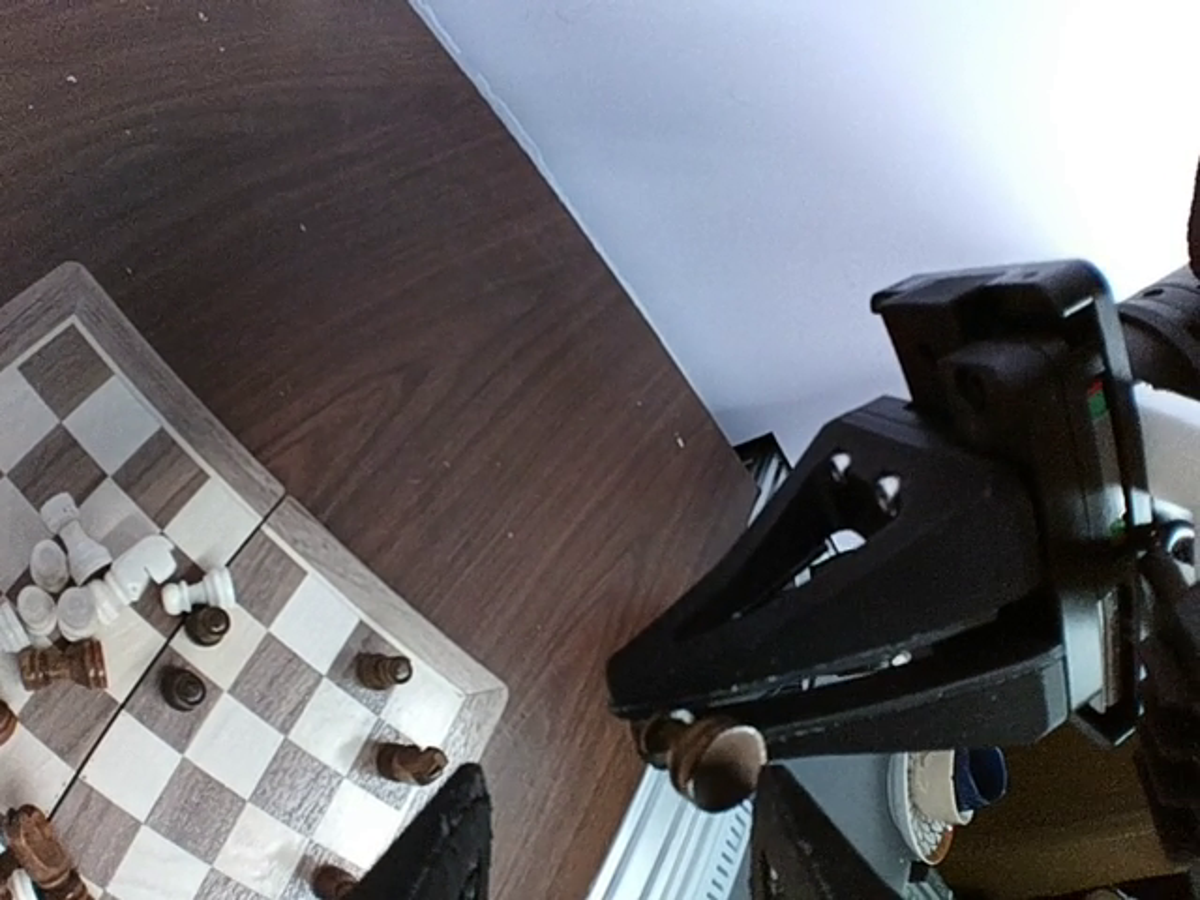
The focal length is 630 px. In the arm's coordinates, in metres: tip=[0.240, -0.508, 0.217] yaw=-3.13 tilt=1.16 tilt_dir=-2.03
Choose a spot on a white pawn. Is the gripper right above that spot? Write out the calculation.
White pawn: pixel (214, 591)
Where the gripper would land: (286, 769)
Offset right in the picture: about -0.044 m
Offset up in the picture: about 0.058 m
Picture right, in the arm's axes = (cos(yaw), sin(yaw)) = (cos(-3.13), sin(-3.13)) = (-1.000, -0.012)
Picture up, in the arm's axes = (-sin(yaw), cos(yaw)) = (0.012, -1.000)
Move = offset right * picture right + offset up * picture up = -0.044 * (-1.000, -0.012) + 0.058 * (0.012, -1.000) = (0.045, -0.057) m
New position = tip + move = (0.240, -0.508) + (0.045, -0.057) = (0.285, -0.565) m
Distance to move = sqrt(0.045^2 + (-0.057)^2) = 0.073 m
Lined up (within 0.02 m)? 0.073 >= 0.02, so no
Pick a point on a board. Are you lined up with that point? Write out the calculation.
Board: pixel (222, 797)
Where the gripper would land: (286, 769)
Offset right in the picture: about -0.024 m
Offset up in the picture: about -0.016 m
Picture right, in the arm's axes = (cos(yaw), sin(yaw)) = (cos(-3.13), sin(-3.13)) = (-1.000, -0.012)
Picture up, in the arm's axes = (-sin(yaw), cos(yaw)) = (0.012, -1.000)
Move = offset right * picture right + offset up * picture up = -0.024 * (-1.000, -0.012) + (-0.016) * (0.012, -1.000) = (0.024, 0.016) m
New position = tip + move = (0.240, -0.508) + (0.024, 0.016) = (0.264, -0.492) m
Distance to move = sqrt(0.024^2 + 0.016^2) = 0.029 m
Lined up (within 0.02 m)? 0.029 >= 0.02, so no
